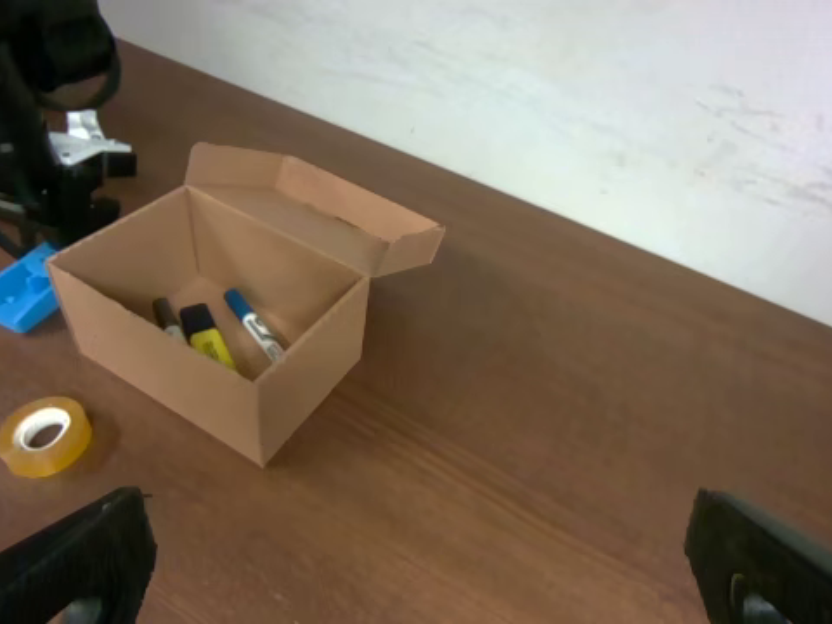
Q1. Determine if the end effector, advanced 6 inches along its pointing direction, would still be short of the blue-capped marker. Reply YES or NO.
A1. YES.

Q2. Which side of the fingers is the yellow tape roll on, and how far over?
A2. Left by 10.6 inches.

Q3. From the camera, how far is the yellow tape roll?
A3. 15.0 inches.

Q4. Do we move right or left to line up with the blue-capped marker?
A4. Left.

